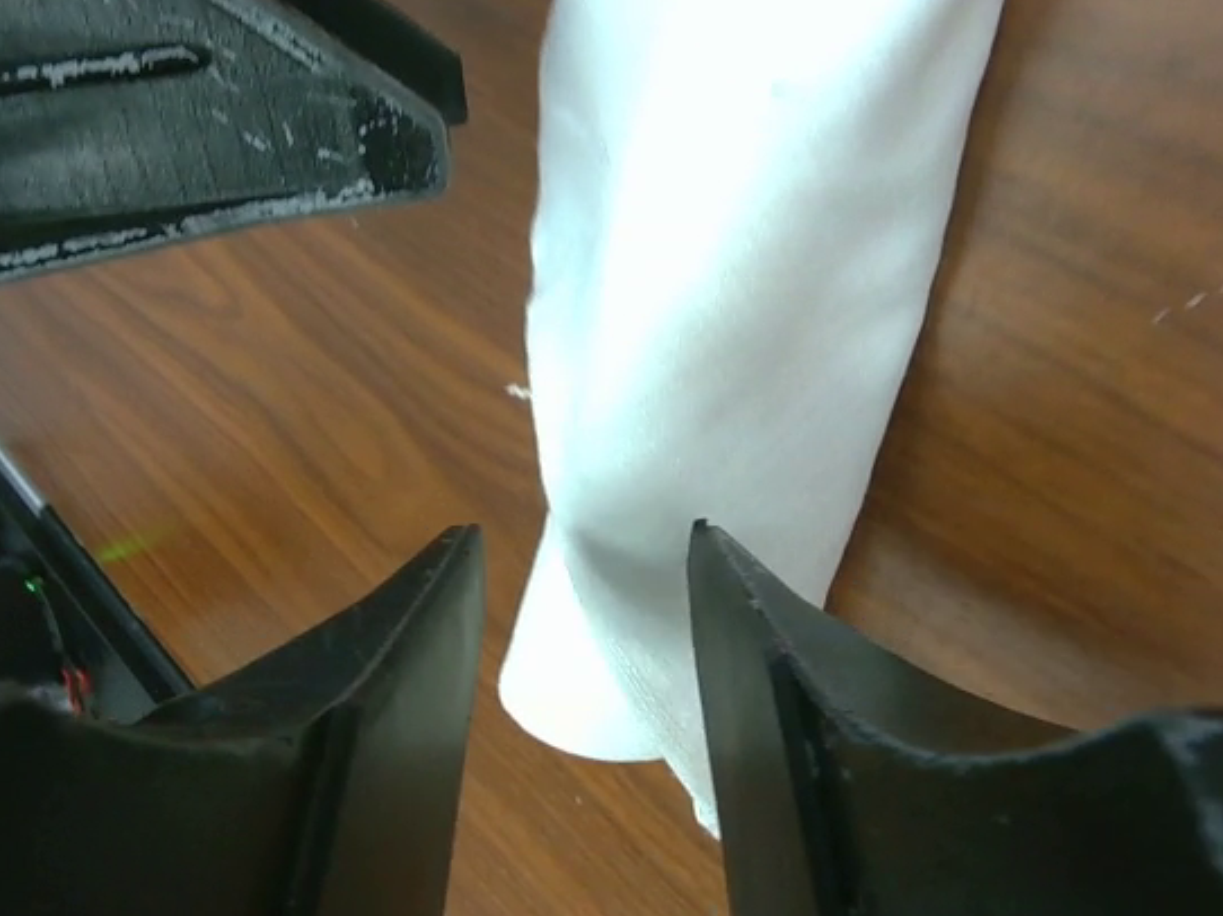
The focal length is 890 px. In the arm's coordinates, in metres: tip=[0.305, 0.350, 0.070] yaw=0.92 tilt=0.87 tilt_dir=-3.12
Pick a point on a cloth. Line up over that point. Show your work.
Cloth: pixel (766, 48)
Where the gripper would land: (616, 527)
Gap right in the picture ≈ 0.020 m
Gap up in the picture ≈ 0.078 m
Picture right, in the arm's axes = (cos(yaw), sin(yaw)) = (cos(0.92), sin(0.92)) = (0.606, 0.796)
Picture up, in the arm's axes = (-sin(yaw), cos(yaw)) = (-0.796, 0.606)
Move = gap right × picture right + gap up × picture up = 0.020 × (0.606, 0.796) + 0.078 × (-0.796, 0.606) = (-0.050, 0.063) m
New position = tip + move = (0.305, 0.350) + (-0.050, 0.063) = (0.255, 0.413) m
Distance to move = √((-0.050)² + 0.063²) = 0.080 m
Lined up before moving (within 0.02 m)? 0.080 ≥ 0.02, so no
